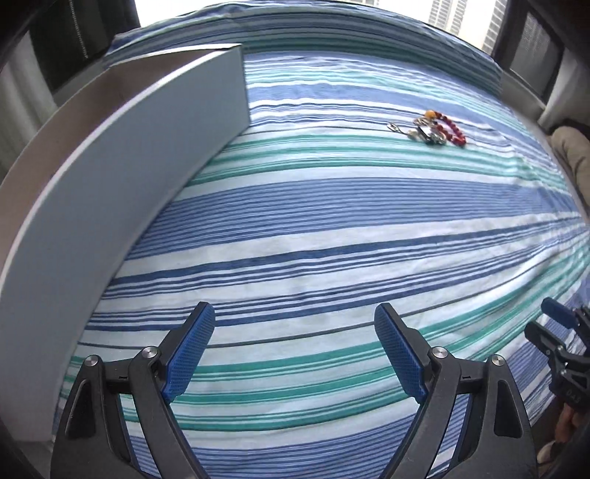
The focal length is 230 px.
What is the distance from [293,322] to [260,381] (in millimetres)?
48

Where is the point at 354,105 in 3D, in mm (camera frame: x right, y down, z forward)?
(89, -199, 275)

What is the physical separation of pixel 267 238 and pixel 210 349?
0.315 ft

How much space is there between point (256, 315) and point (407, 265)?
127 millimetres

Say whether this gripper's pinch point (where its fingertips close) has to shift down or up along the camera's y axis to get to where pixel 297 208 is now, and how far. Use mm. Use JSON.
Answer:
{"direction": "up", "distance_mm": 65}

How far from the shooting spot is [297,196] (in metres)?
0.201

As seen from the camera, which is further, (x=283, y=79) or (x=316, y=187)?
(x=283, y=79)

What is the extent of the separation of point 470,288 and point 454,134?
0.259 meters

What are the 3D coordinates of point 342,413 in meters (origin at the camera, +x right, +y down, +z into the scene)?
(0.034, 0.118, 0.123)

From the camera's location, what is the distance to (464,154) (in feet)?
0.801

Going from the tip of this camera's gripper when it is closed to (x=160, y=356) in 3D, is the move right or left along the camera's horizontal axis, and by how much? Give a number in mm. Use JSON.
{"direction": "left", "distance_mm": 48}

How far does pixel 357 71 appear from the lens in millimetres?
344

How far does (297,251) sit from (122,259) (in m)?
0.160

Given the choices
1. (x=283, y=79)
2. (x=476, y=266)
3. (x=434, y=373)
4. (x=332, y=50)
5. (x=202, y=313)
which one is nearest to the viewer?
(x=434, y=373)

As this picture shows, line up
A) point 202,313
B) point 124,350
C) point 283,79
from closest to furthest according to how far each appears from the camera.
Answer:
point 202,313 → point 124,350 → point 283,79

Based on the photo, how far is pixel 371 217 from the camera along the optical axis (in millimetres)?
192

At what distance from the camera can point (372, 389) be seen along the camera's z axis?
0.428 feet

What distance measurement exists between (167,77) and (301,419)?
272 mm

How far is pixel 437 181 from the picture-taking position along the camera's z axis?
0.216 metres

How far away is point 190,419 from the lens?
4.58 inches

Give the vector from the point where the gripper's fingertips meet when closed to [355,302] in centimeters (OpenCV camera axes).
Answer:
(4.6, 0.8, 2.9)

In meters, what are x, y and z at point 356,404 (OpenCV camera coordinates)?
(0.044, 0.112, 0.126)

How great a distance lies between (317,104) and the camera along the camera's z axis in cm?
27.3

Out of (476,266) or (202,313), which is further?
(476,266)

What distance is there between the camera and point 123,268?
0.546 ft

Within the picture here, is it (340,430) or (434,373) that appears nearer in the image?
(434,373)

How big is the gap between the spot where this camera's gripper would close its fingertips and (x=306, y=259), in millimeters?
51
